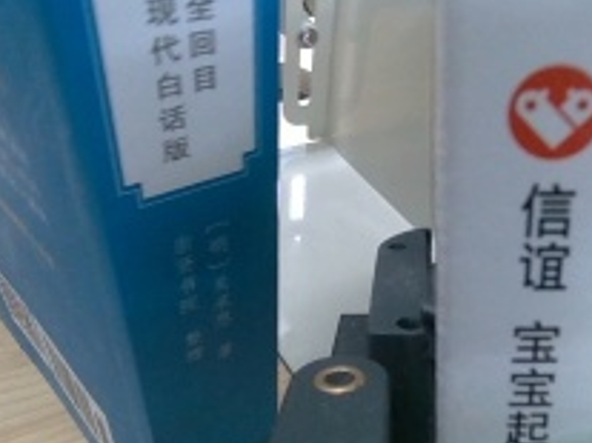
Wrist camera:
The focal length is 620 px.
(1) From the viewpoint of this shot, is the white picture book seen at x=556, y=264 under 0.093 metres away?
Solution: yep
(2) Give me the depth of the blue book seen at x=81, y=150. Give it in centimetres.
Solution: About 8.2 centimetres from the camera.
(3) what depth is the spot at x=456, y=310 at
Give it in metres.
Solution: Roughly 0.061 metres.
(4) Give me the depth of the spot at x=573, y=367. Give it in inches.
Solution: Around 2.4 inches.
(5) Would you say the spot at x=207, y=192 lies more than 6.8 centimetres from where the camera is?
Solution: yep
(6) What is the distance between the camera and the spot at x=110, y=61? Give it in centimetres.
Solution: Approximately 7.7 centimetres.
